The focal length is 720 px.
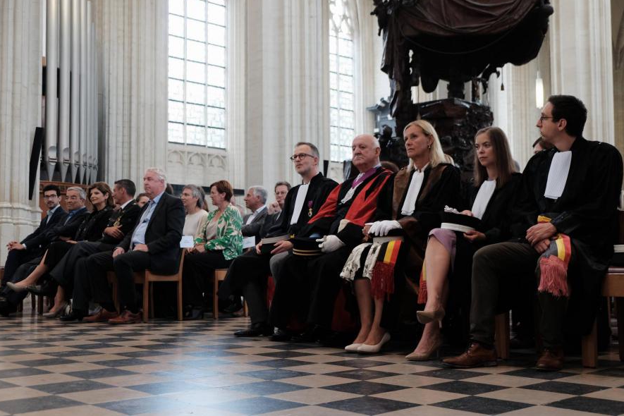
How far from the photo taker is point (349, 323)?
492 cm

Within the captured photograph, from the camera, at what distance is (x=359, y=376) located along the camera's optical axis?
3447mm

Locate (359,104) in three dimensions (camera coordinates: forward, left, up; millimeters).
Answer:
(25219, -1660, 3654)

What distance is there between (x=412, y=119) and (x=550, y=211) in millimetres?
4392

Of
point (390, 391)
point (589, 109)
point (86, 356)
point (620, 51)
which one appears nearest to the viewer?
point (390, 391)

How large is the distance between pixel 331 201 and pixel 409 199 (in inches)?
34.5

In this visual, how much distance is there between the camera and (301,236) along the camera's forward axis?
17.4ft

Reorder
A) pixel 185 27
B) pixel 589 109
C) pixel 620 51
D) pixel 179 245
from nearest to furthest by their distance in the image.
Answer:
pixel 179 245 → pixel 589 109 → pixel 185 27 → pixel 620 51

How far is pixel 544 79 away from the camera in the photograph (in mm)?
25469

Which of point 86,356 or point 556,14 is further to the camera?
point 556,14

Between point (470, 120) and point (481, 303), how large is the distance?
4.90 m

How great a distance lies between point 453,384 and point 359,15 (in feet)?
76.8

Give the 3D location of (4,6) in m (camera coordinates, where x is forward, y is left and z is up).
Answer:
(11.68, 5.01, 3.28)

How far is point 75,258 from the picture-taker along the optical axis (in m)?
7.32

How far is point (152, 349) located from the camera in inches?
180

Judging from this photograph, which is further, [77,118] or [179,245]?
[77,118]

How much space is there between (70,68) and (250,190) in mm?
8830

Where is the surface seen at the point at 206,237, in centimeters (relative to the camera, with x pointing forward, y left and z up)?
(780, 114, -32)

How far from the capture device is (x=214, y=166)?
20.6 m

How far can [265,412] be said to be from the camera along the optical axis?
256 centimetres

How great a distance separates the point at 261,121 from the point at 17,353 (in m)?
8.51

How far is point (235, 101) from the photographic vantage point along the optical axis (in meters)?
21.3

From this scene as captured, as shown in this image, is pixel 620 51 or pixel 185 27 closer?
pixel 185 27
